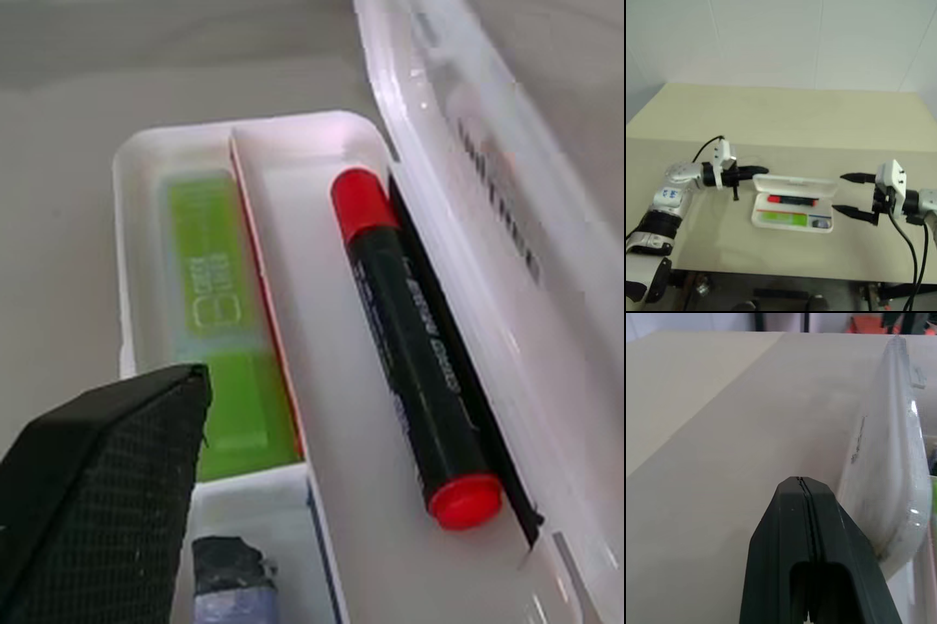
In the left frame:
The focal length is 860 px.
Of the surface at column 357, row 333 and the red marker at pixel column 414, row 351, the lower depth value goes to the red marker at pixel column 414, row 351.
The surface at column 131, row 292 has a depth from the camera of 25.8 cm.
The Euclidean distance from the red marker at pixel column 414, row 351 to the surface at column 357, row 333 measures 3.9 cm.
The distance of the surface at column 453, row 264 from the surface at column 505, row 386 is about 4.4 cm.
